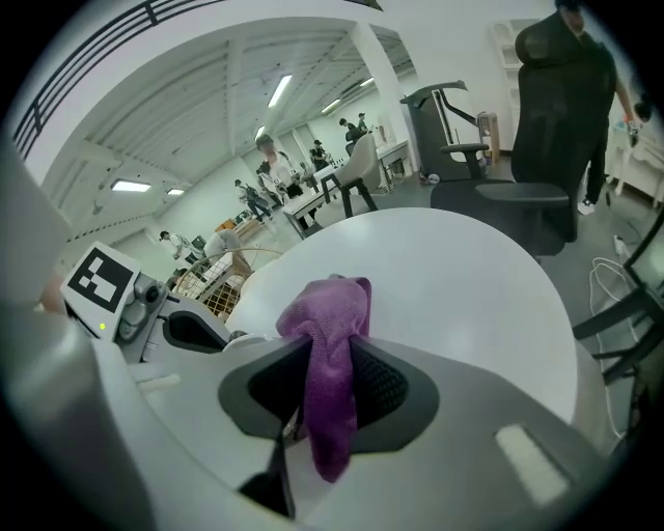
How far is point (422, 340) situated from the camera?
12.7 cm

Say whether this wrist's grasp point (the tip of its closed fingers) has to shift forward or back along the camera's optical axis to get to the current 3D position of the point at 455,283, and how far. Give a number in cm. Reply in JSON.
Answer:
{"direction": "forward", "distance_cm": 3.8}

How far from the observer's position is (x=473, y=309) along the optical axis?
0.117m

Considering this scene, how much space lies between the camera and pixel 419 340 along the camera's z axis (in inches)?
5.05

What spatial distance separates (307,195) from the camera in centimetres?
162.0

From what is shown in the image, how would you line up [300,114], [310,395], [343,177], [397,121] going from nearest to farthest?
[310,395], [343,177], [397,121], [300,114]

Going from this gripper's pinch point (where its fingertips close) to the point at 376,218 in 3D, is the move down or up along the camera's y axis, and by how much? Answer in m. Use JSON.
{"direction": "up", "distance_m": 0.138}

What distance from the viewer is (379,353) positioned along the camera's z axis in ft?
0.257

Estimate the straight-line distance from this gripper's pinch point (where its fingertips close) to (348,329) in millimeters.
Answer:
19

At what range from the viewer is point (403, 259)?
0.679ft

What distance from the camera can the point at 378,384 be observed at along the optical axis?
7.4cm

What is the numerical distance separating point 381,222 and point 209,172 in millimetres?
5935

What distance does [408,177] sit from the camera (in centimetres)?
216.8

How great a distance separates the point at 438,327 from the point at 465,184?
0.871m

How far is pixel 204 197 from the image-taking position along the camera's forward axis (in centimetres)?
407.0

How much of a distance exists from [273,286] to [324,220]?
2.627ft

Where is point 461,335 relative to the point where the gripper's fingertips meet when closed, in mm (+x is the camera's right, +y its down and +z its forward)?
(123, 16, 3)

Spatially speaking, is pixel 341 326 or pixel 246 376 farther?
pixel 341 326

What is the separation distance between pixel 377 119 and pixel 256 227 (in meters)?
4.313

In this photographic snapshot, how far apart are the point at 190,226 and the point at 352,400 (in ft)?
20.784

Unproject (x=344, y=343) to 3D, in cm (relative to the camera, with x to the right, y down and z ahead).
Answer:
(0.9, 5.9, 10.1)

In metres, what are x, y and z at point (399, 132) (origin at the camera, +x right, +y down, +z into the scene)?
(1.015, -1.906, 1.865)

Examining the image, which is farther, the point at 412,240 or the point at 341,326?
the point at 412,240

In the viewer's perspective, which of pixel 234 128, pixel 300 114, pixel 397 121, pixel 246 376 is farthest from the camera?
pixel 300 114

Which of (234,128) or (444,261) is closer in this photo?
(444,261)

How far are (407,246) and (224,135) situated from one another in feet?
16.680

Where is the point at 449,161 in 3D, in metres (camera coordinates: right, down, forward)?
(1.286, -1.073, 1.313)
